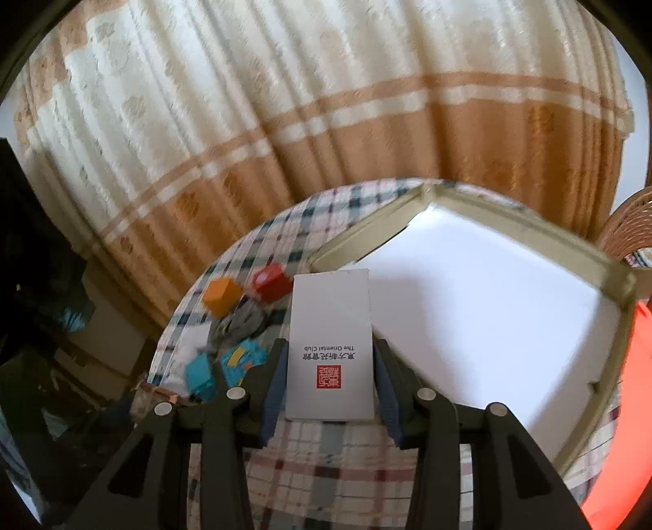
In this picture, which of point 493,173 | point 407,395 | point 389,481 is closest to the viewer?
point 407,395

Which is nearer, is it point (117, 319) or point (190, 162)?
point (190, 162)

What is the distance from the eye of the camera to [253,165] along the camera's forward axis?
558mm

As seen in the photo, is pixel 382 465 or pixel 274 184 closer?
pixel 382 465

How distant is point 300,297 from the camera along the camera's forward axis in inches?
5.11

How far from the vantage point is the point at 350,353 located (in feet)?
0.367

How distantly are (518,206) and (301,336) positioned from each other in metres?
0.342

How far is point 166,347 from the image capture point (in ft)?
0.986

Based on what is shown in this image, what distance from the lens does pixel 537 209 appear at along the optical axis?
0.510 m

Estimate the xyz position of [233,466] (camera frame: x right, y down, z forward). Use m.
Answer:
(-0.024, 0.047, 0.048)

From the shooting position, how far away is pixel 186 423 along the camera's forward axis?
0.210ft

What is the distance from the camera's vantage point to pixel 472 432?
2.43 inches

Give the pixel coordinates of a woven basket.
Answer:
(627, 228)

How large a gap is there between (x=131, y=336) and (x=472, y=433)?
162.8cm

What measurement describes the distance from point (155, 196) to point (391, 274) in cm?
65.3

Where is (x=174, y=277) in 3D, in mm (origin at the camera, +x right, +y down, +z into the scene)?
(-625, -14, 878)

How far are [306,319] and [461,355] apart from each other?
134mm

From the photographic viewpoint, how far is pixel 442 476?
4.3cm
